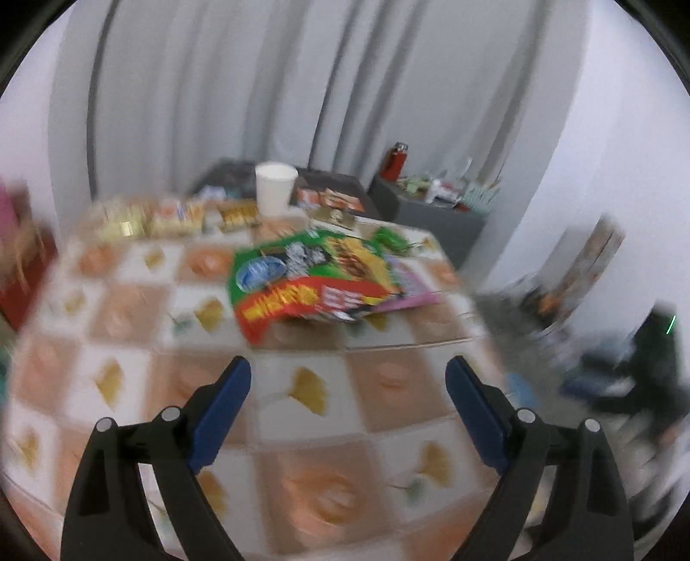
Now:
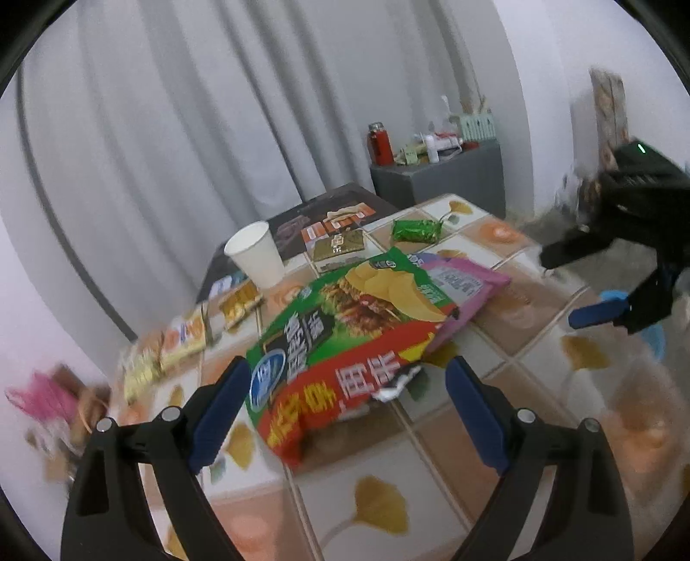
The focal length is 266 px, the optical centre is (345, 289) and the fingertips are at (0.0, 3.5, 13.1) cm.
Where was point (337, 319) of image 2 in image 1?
[334, 259]
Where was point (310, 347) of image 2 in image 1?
[311, 266]
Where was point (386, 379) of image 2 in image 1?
[350, 307]
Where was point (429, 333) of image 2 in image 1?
[384, 296]
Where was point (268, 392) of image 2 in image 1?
[265, 281]
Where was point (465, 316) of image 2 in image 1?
[405, 303]
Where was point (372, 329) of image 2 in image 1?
[354, 275]
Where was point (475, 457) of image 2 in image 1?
[379, 387]
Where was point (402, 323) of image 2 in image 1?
[372, 282]
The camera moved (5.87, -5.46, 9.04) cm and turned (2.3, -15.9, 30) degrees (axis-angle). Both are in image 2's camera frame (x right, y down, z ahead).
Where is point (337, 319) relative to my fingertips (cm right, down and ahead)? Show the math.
In image 1: (334, 259)
Lens distortion: small
With the camera's turn undone = (334, 259) rotated by (-2.3, 15.9, -30) degrees = (394, 259)
Disparity in y = 259 - 319 = -60 px
Pixels from centre = 259 - 289 = -30 px
Depth = (focal length * move down - pixels from centre * move ahead) / disparity = (266 * (-5.46) - (-30) * 9.04) / (-60) = (-1452.36 - (-271.2)) / (-60) = -1181.16 / (-60) = 19.7 cm
Right of the camera = (x - centre x) * depth / focal length = (337 - 345) * 19.7 / 266 = -0.6 cm
Down from the camera = (y - centre y) * depth / focal length = (319 - 289) * 19.7 / 266 = 2.2 cm
Offset = (right, down, depth) - fingertips = (-0.6, 2.2, 19.7) - (0.0, 3.5, 13.1) = (-0.6, -1.3, 6.6) cm
Between the fingers? no
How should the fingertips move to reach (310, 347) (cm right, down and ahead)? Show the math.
In image 1: (311, 266)
Lens distortion: small
With the camera's turn undone = (311, 266) rotated by (-2.3, 15.9, -30) degrees = (378, 277)
Disparity in y = 277 - 347 = -70 px
Pixels from centre = 277 - 289 = -12 px
Depth = (focal length * move down - pixels from centre * move ahead) / disparity = (266 * (-5.46) - (-12) * 9.04) / (-70) = (-1452.36 - (-108.48)) / (-70) = -1343.88 / (-70) = 19.2 cm
Right of the camera = (x - centre x) * depth / focal length = (310 - 345) * 19.2 / 266 = -2.5 cm
Down from the camera = (y - centre y) * depth / focal length = (347 - 289) * 19.2 / 266 = 4.2 cm
Offset = (right, down, depth) - fingertips = (-2.5, 4.2, 19.2) - (0.0, 3.5, 13.1) = (-2.5, 0.7, 6.1) cm
Between the fingers? no
